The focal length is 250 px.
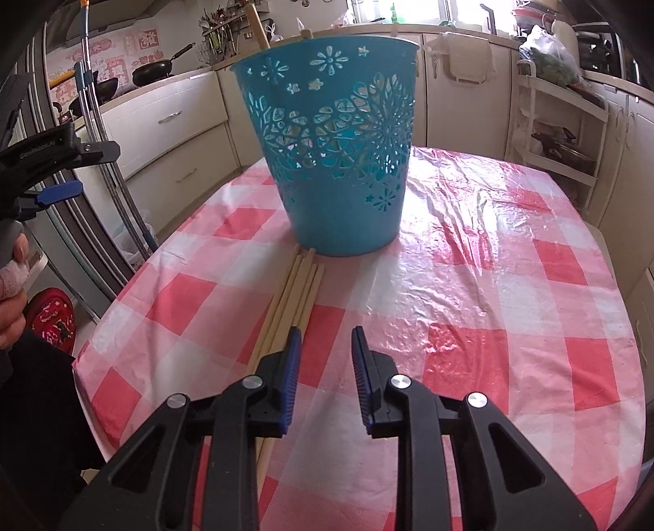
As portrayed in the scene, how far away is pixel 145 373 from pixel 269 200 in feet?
0.752

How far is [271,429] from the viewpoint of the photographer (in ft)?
0.214

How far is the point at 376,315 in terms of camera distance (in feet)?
0.522

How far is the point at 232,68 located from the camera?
113 millimetres

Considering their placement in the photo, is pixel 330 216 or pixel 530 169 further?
pixel 530 169

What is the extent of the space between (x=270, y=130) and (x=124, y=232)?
0.881 metres

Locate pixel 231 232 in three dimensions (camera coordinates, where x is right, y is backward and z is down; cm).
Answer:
(-10.1, -25.0, -4.3)

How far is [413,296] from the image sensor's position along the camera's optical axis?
0.165m

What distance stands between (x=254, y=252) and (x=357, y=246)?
9.3cm

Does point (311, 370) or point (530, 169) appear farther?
point (530, 169)

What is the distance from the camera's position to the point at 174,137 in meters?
0.916

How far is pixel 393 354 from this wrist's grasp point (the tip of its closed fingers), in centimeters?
4.0

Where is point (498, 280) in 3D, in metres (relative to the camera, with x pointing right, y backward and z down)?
(0.132, -0.161, 0.005)

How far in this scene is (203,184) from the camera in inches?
48.41

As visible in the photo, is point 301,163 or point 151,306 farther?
point 151,306

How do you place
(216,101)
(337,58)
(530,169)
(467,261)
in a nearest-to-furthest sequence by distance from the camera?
(337,58) < (467,261) < (530,169) < (216,101)

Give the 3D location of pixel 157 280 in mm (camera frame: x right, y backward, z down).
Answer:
(-169, -211, 6)

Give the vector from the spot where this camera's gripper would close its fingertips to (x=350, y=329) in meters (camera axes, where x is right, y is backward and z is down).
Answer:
(0.013, -0.025, -0.002)

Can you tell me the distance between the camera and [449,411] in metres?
0.067

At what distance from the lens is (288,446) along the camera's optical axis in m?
0.105

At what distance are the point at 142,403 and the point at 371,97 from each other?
240mm

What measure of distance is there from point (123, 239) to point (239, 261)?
0.779 m

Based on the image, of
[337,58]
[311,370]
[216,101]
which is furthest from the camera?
[216,101]

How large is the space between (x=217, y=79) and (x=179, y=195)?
2.307ft

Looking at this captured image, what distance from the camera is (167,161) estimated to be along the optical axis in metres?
0.951

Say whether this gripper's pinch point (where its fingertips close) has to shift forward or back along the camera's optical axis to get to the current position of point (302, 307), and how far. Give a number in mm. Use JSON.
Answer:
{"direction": "forward", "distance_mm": 40}

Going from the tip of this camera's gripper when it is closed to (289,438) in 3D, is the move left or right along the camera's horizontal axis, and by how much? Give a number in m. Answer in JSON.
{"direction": "left", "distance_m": 0.020}
